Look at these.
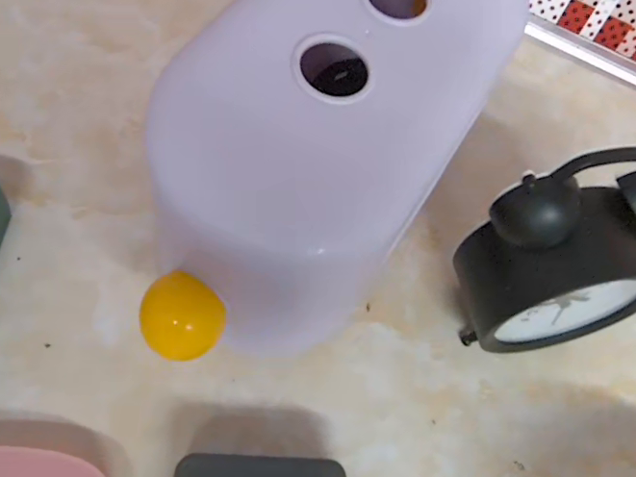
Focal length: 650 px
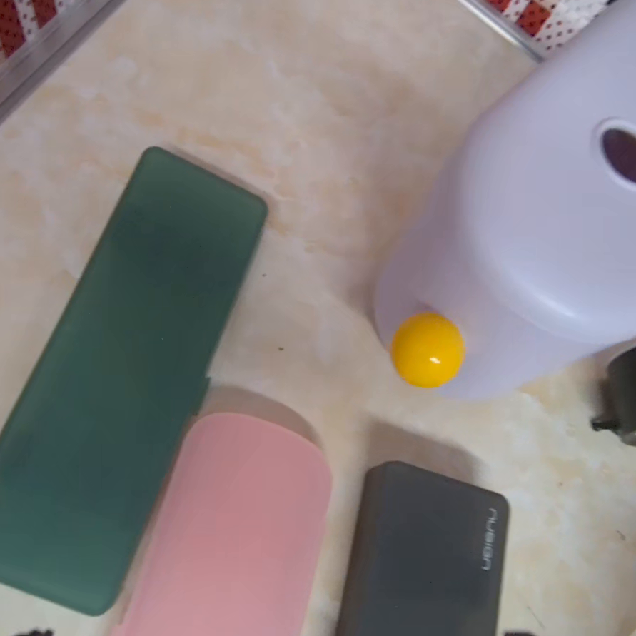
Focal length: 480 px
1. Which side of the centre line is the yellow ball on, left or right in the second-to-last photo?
Left
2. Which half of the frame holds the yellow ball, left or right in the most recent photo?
Right
